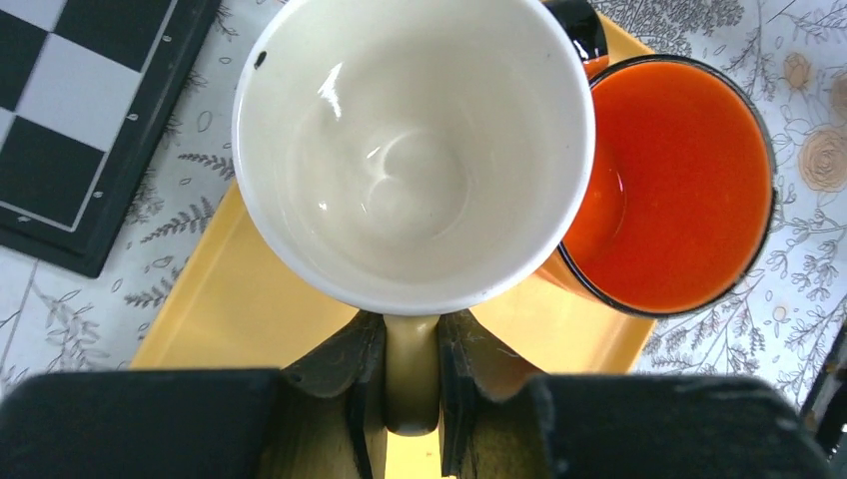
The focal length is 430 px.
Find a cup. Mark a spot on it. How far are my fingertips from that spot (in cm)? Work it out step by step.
Where the fingertips would meet: pixel (419, 298), depth ≈ 14.9 cm
Cup: pixel (413, 117), depth ≈ 13.3 cm
Forward = object depth - fingertip depth = 13.3 - 14.9 = -1.6 cm
Right of the fingertips ≈ -0.2 cm
Down from the fingertips ≈ -5.8 cm
Total distance = √(forward² + right² + down²) = √((-1.6)² + (-0.2)² + (-5.8)²) = 6.0 cm
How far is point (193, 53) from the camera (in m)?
0.18
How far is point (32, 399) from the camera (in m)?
0.03
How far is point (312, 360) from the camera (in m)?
0.08
